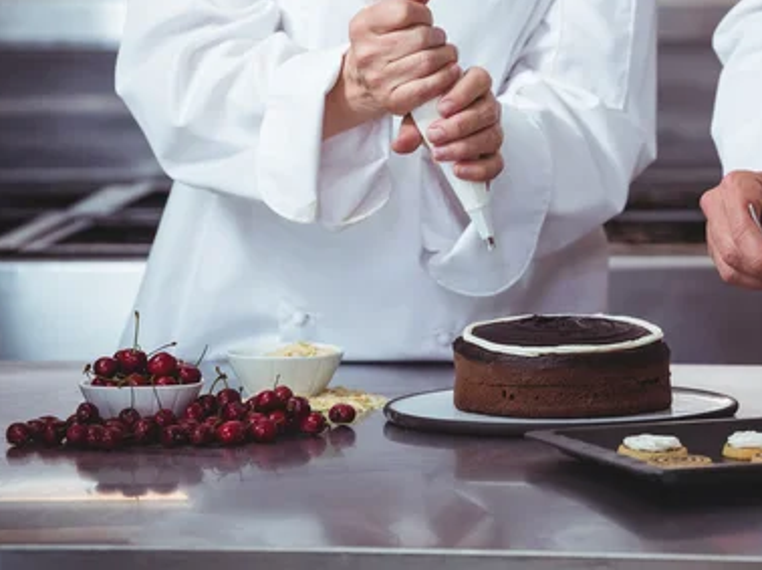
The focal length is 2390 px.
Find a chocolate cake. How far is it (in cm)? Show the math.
Location: (561, 367)
Edges: (456, 367), (670, 367)
Apparent span = 670 - 456 = 214 px
True span ≈ 17.1 cm
Distance = focal length · true span / apparent span = 2390 · 17.1 / 214 = 191.0 cm
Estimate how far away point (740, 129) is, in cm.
230.1
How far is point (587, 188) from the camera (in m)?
2.43
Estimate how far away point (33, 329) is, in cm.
298.5
